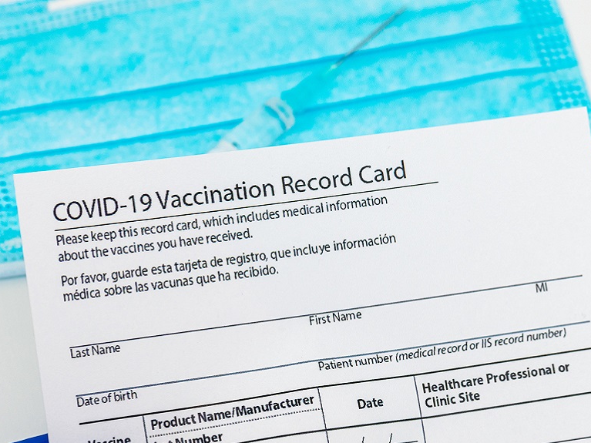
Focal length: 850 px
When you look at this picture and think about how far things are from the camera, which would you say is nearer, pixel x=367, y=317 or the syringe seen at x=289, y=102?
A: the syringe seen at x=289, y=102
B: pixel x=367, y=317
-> B: pixel x=367, y=317
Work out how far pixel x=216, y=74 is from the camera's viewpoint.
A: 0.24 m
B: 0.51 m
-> A: 0.24 m
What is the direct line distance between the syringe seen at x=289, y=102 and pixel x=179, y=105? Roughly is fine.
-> 0.03 m
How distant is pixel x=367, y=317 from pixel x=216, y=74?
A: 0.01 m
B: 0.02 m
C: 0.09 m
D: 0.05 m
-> C: 0.09 m
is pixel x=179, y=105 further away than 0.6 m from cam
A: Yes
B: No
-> B: No
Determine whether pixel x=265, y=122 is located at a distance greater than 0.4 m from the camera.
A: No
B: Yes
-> A: No
